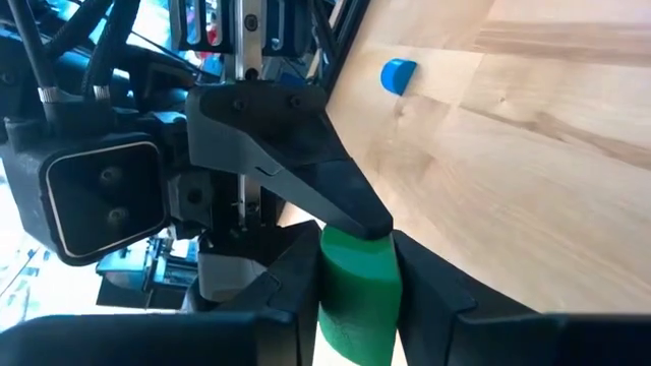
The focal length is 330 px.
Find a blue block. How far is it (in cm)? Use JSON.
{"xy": [399, 69], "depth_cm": 35.0}
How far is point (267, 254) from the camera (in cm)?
14.1
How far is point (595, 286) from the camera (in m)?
0.164
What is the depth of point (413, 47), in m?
0.367
